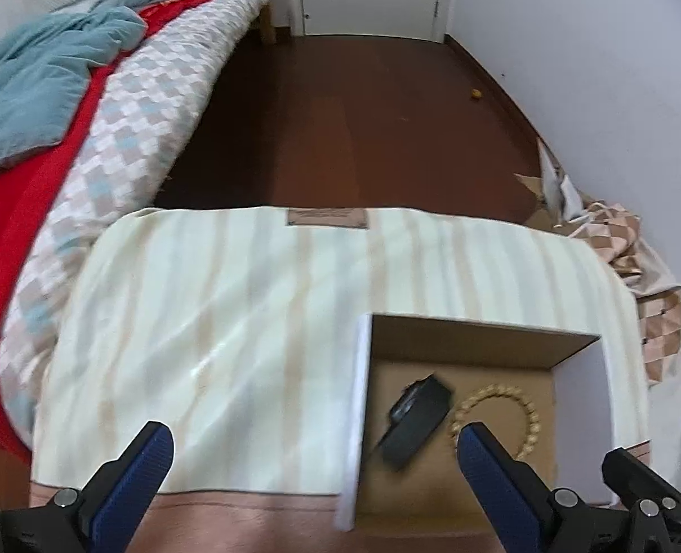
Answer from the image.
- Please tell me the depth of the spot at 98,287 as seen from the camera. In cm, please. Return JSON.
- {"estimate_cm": 26.8}
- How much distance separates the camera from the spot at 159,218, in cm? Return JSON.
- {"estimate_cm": 32.1}
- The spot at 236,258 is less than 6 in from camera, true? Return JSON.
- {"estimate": false}
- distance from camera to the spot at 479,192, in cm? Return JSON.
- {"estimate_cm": 103.0}
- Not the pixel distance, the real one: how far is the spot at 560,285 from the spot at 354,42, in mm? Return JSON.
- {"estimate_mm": 1985}
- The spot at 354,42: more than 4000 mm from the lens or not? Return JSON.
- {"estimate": false}
